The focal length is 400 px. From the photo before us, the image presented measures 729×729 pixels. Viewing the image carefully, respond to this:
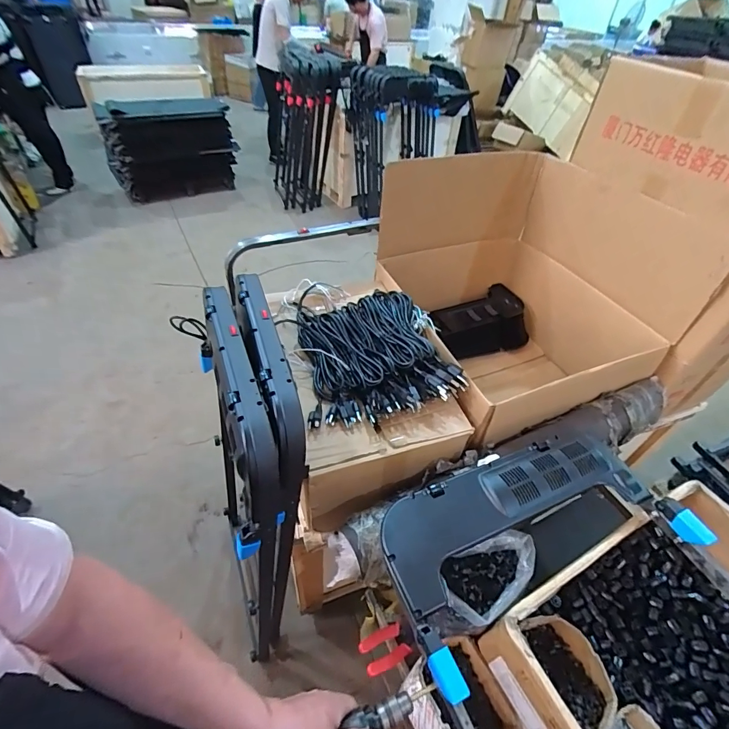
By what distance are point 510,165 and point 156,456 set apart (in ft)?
5.773

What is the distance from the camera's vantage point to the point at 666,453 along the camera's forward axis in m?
1.704

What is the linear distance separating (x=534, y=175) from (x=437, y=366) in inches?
27.41

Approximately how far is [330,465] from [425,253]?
766mm

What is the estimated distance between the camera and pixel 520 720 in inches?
24.69

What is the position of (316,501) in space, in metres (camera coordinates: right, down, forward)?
(-0.090, 0.259, 0.755)

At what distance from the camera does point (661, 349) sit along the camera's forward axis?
0.950 metres

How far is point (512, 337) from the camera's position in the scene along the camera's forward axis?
4.251 ft

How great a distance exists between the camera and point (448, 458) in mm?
793

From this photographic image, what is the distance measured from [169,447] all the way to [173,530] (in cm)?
40.1

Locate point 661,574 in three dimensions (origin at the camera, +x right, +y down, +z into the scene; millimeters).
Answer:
(575, 407, 773)

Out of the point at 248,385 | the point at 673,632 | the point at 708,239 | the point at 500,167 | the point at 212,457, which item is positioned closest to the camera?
the point at 248,385

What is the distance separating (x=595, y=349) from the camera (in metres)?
1.196

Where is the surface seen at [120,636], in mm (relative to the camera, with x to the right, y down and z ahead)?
(-247, 276, 405)

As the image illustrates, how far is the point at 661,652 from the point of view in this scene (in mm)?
700

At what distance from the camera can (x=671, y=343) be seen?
952mm

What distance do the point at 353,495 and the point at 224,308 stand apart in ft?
1.439

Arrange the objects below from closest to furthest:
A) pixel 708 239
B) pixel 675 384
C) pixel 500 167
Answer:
pixel 708 239
pixel 675 384
pixel 500 167

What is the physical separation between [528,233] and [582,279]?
0.220 meters

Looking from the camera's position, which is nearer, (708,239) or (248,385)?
(248,385)

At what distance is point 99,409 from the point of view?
190.7 cm

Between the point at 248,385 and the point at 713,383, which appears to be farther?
the point at 713,383

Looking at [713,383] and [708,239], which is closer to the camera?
[708,239]
